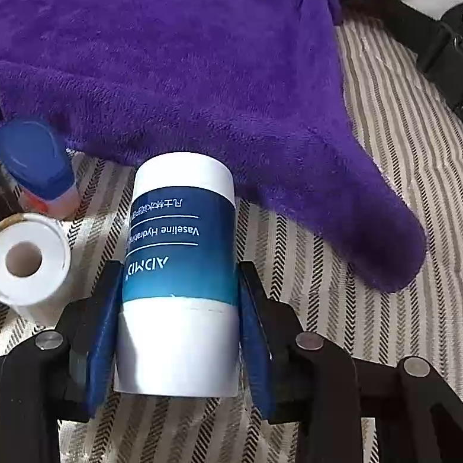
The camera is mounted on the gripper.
is the blue label thinner than 6 centimeters across
yes
Of the purple towel at pixel <147, 44> and the tape roll at pixel <25, 253>, which one is farther from the camera?
the purple towel
